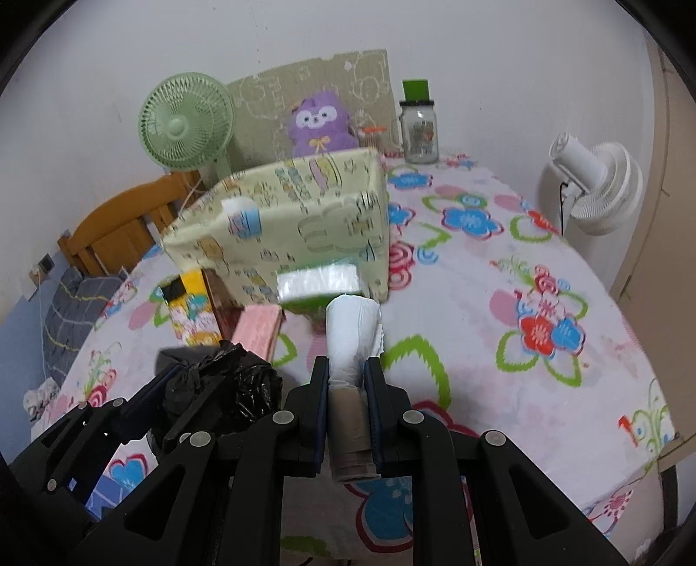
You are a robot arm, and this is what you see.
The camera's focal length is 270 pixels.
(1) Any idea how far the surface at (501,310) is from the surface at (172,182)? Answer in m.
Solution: approximately 0.825 metres
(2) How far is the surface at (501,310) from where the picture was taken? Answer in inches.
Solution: approximately 7.7 inches
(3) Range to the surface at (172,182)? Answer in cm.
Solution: approximately 60.4 centimetres
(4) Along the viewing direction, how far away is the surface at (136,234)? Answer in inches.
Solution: approximately 28.5 inches
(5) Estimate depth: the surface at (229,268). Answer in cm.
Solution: approximately 21.4 centimetres
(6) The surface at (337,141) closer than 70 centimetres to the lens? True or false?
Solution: true
